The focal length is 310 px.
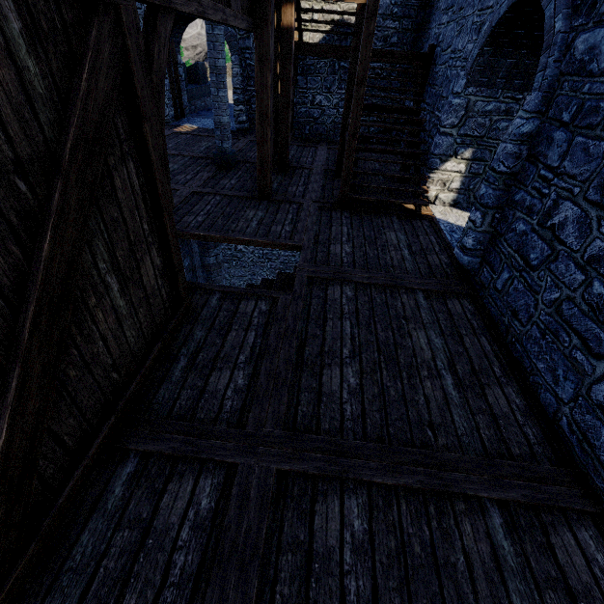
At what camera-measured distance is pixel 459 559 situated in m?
2.23

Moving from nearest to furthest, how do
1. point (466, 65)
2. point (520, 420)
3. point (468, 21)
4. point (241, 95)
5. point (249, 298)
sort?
1. point (520, 420)
2. point (249, 298)
3. point (466, 65)
4. point (468, 21)
5. point (241, 95)

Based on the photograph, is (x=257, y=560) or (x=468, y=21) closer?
(x=257, y=560)

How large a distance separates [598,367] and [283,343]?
3.04m

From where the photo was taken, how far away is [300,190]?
8.09 meters

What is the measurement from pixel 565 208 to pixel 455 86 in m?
5.33

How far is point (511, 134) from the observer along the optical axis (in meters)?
4.12

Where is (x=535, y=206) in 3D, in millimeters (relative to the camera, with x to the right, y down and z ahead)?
(2895, -1176, 3831)

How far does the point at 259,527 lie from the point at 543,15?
8049 mm

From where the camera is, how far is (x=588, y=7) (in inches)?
134

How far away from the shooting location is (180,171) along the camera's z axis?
8631mm

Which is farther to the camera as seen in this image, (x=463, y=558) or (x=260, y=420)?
(x=260, y=420)

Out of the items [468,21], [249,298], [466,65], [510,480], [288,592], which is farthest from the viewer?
[468,21]

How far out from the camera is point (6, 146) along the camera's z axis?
158cm

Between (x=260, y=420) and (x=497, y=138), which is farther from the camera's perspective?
(x=497, y=138)

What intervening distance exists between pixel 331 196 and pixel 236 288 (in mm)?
4555

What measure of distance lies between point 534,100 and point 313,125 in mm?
10314

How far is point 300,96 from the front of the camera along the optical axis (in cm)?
1221

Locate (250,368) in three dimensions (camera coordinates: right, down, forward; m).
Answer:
(-0.58, 0.74, 3.47)

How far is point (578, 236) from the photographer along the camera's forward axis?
314 centimetres

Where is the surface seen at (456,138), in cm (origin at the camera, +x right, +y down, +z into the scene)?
(344, -363, 688)

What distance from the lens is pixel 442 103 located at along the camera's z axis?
776 centimetres

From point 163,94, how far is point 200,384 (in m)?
2.83
